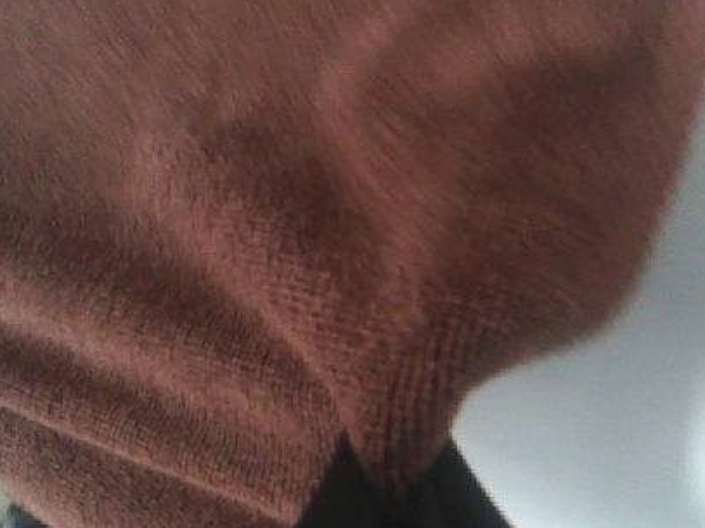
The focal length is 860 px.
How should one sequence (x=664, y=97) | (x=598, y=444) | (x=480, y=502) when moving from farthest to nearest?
(x=598, y=444) > (x=664, y=97) > (x=480, y=502)

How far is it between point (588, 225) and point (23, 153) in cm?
12.9

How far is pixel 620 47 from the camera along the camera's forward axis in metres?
0.117

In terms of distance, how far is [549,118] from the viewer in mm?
124

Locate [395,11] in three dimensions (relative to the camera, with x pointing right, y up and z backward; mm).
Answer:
(7, 40, -136)

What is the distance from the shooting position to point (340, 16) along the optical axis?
5.63 inches

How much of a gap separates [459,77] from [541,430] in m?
0.068

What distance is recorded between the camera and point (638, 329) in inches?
5.33

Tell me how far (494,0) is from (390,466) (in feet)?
0.225

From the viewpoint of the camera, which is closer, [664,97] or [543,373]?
[664,97]

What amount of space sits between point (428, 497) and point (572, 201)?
0.167 ft

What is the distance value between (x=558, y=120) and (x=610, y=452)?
62 millimetres

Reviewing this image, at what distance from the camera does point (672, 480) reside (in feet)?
0.474

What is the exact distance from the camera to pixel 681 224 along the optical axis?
0.123m

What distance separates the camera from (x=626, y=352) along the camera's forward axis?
139mm

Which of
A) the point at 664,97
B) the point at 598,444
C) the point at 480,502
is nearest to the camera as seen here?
the point at 480,502

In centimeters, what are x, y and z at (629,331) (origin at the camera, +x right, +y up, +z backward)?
(4.4, -1.1, -13.7)

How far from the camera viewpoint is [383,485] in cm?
9.9

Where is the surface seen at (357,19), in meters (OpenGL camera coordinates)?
(0.001, 0.040, -0.141)

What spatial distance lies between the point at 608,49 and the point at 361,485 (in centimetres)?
6.7

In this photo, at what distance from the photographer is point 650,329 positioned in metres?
0.134
